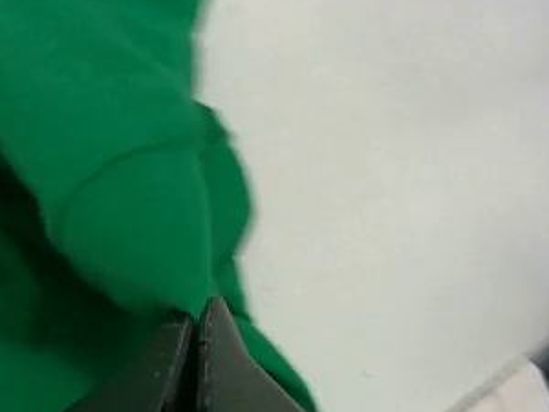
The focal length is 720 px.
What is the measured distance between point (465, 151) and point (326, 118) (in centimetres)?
11.7

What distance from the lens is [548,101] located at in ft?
1.842

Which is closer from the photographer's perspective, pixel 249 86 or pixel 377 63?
pixel 249 86

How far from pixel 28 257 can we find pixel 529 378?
336 mm

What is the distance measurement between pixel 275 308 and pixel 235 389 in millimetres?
284

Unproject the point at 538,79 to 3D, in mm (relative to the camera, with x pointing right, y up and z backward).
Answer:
(202, 97, -562)

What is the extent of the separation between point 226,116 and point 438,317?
0.179 metres

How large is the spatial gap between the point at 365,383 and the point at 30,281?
0.205 meters

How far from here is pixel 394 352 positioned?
0.413 m

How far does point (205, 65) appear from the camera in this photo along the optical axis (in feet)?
1.290

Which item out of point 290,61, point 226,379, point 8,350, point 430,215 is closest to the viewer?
point 226,379

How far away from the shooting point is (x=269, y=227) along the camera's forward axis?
388 millimetres

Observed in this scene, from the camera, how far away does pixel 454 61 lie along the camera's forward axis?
1.678 ft

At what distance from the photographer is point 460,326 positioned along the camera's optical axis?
44.8cm

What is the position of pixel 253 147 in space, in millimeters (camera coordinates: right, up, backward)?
(-12, 32, -397)

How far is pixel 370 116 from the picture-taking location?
453 mm

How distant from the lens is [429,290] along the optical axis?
0.441 m

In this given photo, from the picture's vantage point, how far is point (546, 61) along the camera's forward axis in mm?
574

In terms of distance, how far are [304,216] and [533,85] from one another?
255 mm

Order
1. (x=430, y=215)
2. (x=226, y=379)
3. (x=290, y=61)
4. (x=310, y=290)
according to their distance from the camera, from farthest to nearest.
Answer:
(x=430, y=215) → (x=290, y=61) → (x=310, y=290) → (x=226, y=379)

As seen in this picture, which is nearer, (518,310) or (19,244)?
(19,244)

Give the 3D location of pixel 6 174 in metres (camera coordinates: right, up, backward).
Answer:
(-0.108, 0.013, -0.283)

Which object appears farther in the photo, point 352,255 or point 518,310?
point 518,310
